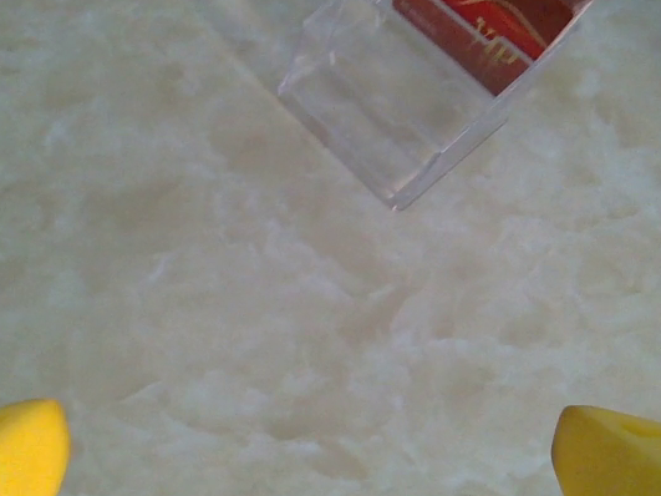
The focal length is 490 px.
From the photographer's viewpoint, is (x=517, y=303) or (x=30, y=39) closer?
(x=517, y=303)

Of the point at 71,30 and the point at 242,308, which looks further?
the point at 71,30

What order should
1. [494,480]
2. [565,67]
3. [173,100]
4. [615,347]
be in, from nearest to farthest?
[494,480]
[615,347]
[173,100]
[565,67]

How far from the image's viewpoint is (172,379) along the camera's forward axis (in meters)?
0.237

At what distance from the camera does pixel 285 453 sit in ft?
0.757

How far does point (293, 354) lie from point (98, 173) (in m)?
0.149

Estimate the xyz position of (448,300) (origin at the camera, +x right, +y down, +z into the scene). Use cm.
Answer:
(6.3, 2.8, 26.4)

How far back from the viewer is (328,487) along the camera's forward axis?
8.95 inches

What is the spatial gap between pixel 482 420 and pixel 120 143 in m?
0.247

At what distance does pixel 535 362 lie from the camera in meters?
0.257

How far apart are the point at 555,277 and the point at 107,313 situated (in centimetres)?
24.0

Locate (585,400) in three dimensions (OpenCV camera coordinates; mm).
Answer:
(129, 77, 252)

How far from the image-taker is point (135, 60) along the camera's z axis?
29.7 cm

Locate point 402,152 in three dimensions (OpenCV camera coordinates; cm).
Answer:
(4.2, -5.6, 29.2)

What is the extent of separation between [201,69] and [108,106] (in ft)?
0.197

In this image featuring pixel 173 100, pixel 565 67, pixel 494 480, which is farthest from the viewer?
pixel 565 67

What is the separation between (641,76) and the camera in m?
0.327

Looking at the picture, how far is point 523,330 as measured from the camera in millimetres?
262

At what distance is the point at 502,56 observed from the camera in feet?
0.848

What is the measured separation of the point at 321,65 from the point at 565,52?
162mm

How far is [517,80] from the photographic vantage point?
256 millimetres

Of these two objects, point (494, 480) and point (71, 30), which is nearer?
point (494, 480)

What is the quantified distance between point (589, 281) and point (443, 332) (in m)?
0.089
